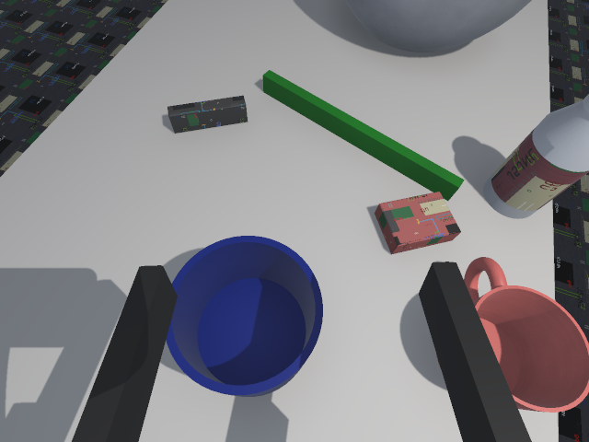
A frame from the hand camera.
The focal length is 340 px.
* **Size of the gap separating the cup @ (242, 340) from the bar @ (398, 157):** 16.1 cm
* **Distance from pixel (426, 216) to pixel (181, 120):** 24.9 cm
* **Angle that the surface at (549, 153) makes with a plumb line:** 0 degrees
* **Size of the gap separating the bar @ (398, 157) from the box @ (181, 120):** 3.7 cm
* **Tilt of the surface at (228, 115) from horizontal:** 90 degrees
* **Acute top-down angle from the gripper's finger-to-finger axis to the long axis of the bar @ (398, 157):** 38 degrees
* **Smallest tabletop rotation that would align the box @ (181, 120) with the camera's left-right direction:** 15 degrees
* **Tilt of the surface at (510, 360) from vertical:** 90 degrees
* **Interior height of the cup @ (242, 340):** 6.8 cm
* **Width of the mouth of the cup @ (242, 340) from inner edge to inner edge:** 8.1 cm
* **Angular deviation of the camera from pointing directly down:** 28 degrees
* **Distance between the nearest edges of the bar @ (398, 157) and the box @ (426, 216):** 1.1 cm
